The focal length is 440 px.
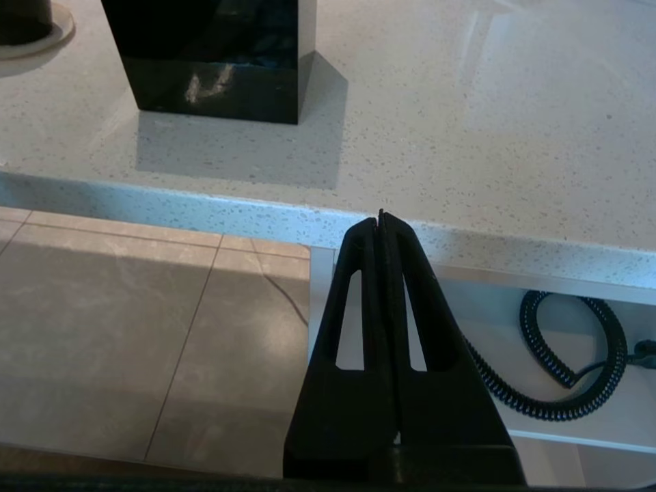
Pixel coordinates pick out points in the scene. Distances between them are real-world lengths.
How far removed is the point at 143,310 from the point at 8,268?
43.4cm

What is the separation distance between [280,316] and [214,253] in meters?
0.30

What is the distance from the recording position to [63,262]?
1.32 m

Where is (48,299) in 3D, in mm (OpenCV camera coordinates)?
(-774, 150, 1243)

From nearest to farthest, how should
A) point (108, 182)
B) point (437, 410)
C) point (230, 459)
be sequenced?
1. point (437, 410)
2. point (108, 182)
3. point (230, 459)

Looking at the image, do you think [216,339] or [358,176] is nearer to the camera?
[358,176]

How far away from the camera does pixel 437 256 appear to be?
0.32 meters

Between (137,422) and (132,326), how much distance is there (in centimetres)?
26.3

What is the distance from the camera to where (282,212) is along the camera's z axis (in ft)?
0.99

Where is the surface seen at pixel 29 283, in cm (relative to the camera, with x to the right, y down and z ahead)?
(-84.9, 10.6, 127.4)

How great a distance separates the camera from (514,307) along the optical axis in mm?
747

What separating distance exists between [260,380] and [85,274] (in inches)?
24.43

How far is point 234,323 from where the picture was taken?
3.991 ft

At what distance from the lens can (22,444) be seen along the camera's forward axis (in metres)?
1.02

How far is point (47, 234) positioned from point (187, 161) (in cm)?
131.0

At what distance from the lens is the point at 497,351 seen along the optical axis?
0.70m

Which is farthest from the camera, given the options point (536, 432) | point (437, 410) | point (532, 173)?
point (536, 432)

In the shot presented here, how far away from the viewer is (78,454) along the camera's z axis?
1.01 m

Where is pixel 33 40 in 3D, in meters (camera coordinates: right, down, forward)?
(-0.266, -0.186, 0.406)

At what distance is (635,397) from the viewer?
26.70 inches

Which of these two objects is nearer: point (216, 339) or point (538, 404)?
point (538, 404)

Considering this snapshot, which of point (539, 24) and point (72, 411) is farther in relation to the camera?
point (72, 411)

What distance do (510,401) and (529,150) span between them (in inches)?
17.48
